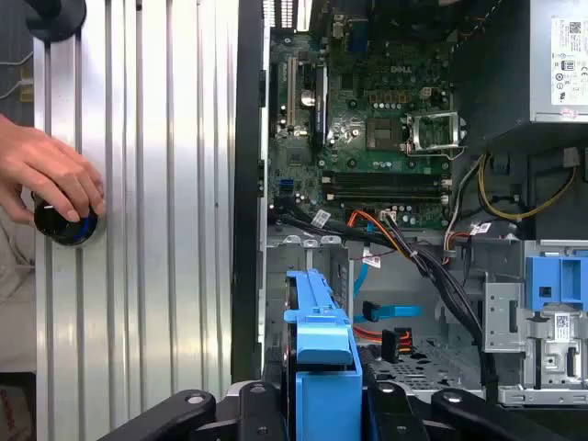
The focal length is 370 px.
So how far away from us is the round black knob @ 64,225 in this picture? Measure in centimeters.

42.0

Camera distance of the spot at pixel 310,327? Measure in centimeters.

12.1

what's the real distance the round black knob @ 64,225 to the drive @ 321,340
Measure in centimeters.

41.1

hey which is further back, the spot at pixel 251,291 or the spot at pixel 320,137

spot at pixel 320,137

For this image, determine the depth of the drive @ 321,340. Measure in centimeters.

11.5

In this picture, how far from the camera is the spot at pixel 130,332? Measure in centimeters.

46.6

